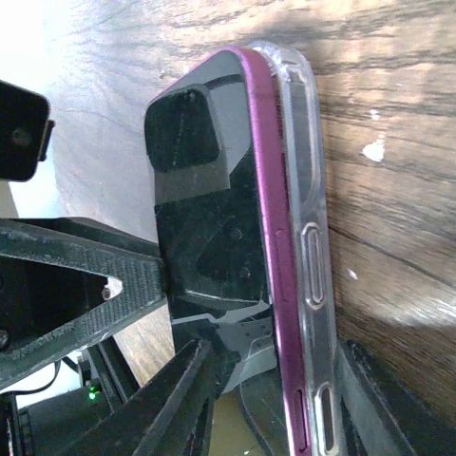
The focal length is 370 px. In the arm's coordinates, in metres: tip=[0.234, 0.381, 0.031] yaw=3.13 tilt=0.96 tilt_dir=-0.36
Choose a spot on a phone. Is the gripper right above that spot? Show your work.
Phone: pixel (214, 218)
Going straight down, the gripper lands at: (275, 361)
Error right in the image: about -0.021 m
Error up in the image: about 0.035 m
Image right, in the arm's axes = (cos(yaw), sin(yaw)) = (cos(3.13), sin(3.13)) = (-1.000, 0.012)
Image up, in the arm's axes = (-sin(yaw), cos(yaw)) = (-0.012, -1.000)
Move = error right * image right + error up * image up = -0.021 * (-1.000, 0.012) + 0.035 * (-0.012, -1.000) = (0.021, -0.035) m
New position = tip + move = (0.234, 0.381) + (0.021, -0.035) = (0.255, 0.346) m
Distance to move = sqrt(0.021^2 + (-0.035)^2) = 0.041 m
Lined up (within 0.02 m)? 0.041 >= 0.02, so no
